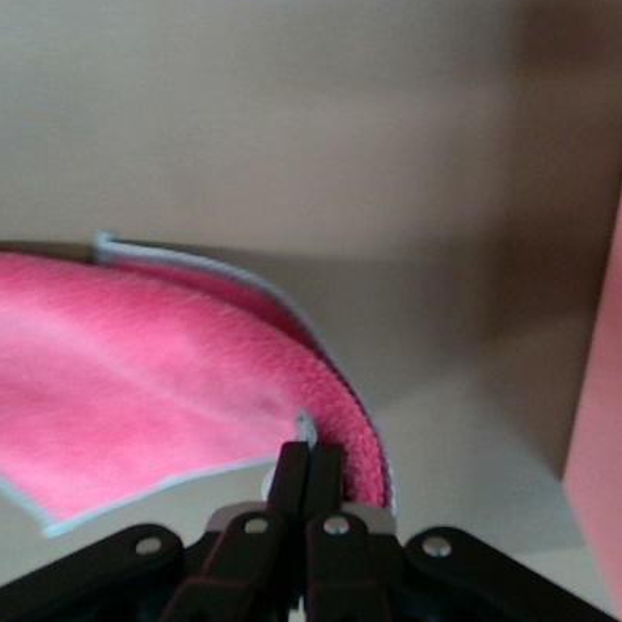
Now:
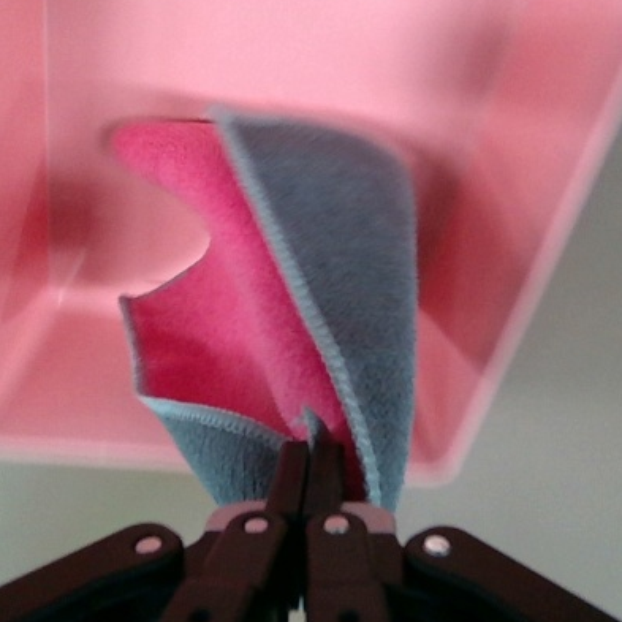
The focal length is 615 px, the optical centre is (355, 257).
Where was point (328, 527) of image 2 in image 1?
on the gripper
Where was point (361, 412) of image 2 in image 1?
moved
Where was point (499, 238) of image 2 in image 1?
out of view
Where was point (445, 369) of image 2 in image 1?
out of view
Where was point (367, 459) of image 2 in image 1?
moved
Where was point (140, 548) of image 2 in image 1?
on the gripper
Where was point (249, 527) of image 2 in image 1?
on the gripper
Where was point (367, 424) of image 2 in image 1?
moved
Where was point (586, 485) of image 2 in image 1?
out of view
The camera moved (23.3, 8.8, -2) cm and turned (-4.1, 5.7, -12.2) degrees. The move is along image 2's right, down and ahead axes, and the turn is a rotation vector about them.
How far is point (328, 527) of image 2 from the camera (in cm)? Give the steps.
In image 1: it moves with the camera, so can't triangulate
Depth ~ 11.6 cm
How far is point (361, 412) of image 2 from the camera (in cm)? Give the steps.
In image 1: it moved, so can't triangulate
Depth ~ 15.9 cm
